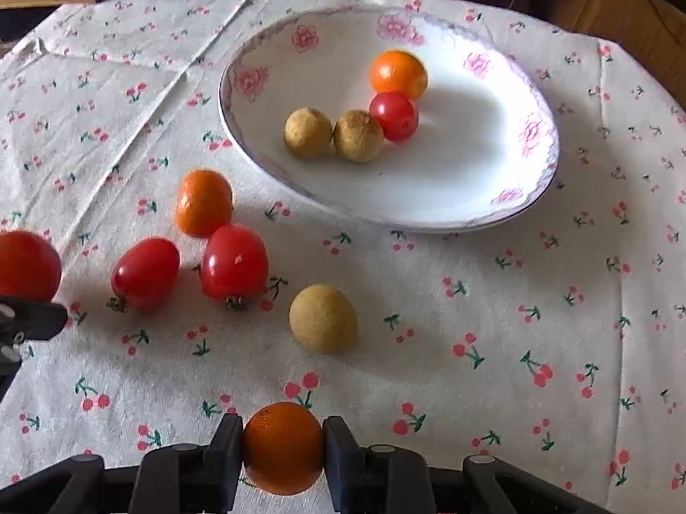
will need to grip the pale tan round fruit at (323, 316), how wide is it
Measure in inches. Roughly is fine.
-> 1 in.
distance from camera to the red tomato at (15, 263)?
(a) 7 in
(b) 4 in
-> a
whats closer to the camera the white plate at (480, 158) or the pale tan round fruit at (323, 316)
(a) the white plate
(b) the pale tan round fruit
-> b
